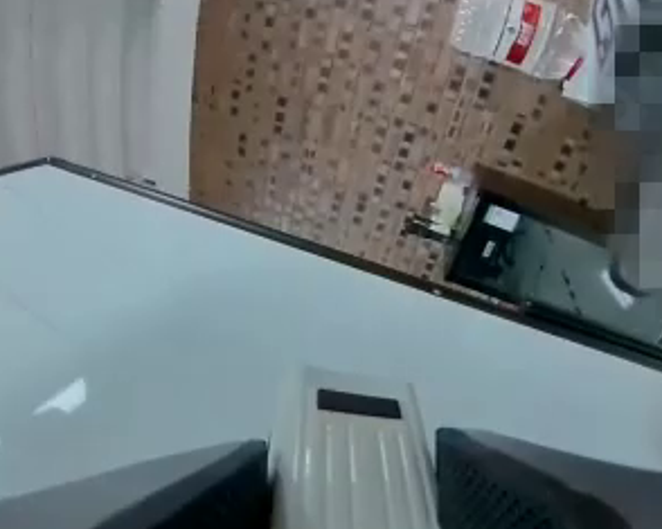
Prompt: From the camera's point of view, which is nearer: point 354,154 or point 131,91?
Response: point 354,154

Prompt: Depth estimate for point 350,241, please. I need it in metres. Just the number.
Response: 1.92

Prompt: need distance point 59,205 to point 455,142
I need it in metres. Just the number.
Response: 1.53

Prompt: Distance of point 59,205 from camera < 0.2 m? True or false?
Response: false

